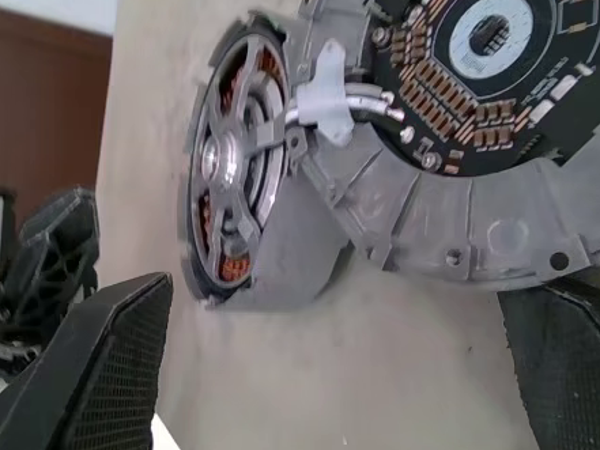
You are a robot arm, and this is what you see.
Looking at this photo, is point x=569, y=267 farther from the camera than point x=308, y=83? No.
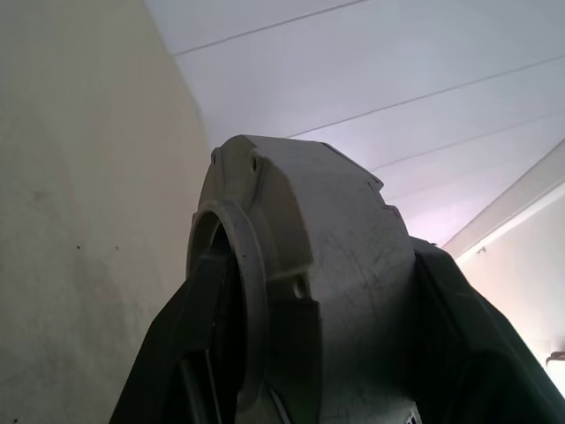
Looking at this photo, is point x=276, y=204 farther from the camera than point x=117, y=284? No.
